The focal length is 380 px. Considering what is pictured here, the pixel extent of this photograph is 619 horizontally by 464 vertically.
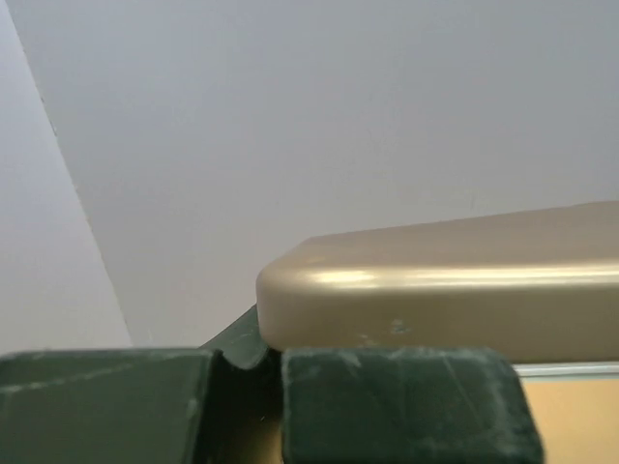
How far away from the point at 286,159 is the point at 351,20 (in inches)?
8.35

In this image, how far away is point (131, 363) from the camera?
0.109 feet

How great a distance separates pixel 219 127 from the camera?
0.575m

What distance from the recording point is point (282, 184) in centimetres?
60.0

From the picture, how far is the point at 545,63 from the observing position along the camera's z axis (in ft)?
1.671

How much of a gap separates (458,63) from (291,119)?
0.246 meters

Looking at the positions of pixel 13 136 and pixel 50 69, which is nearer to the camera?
pixel 13 136

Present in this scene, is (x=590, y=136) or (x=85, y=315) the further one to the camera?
(x=85, y=315)

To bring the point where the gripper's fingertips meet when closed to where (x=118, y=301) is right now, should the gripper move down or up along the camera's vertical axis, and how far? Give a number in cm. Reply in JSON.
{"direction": "down", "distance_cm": 10.4}

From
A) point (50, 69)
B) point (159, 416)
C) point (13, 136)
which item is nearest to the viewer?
point (159, 416)

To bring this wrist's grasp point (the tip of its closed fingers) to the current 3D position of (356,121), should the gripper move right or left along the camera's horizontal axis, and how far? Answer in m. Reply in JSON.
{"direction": "right", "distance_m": 0.071}

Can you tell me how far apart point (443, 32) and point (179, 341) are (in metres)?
0.689

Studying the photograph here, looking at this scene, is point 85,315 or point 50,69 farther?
point 85,315

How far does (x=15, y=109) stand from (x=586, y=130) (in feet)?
2.665

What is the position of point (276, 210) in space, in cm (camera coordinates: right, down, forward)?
(-5.9, -4.4, 61.7)

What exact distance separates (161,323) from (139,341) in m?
0.070

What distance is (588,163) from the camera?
0.552 metres

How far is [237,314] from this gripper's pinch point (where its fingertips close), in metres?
0.581

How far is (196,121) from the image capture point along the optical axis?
22.62 inches

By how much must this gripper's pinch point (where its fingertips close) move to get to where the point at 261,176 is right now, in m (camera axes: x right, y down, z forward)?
(-0.074, -0.112, 0.448)

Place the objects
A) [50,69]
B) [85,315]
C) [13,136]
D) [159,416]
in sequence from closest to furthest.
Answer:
[159,416] < [13,136] < [50,69] < [85,315]

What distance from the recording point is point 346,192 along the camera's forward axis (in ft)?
1.961

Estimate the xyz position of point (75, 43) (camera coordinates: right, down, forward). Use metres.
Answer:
(-0.347, -0.285, 0.549)

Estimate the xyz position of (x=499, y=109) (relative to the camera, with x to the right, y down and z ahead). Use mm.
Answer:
(267, -182, 535)

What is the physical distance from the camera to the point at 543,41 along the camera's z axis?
0.500 m

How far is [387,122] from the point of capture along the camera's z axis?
0.554 meters

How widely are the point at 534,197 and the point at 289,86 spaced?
1.337 feet
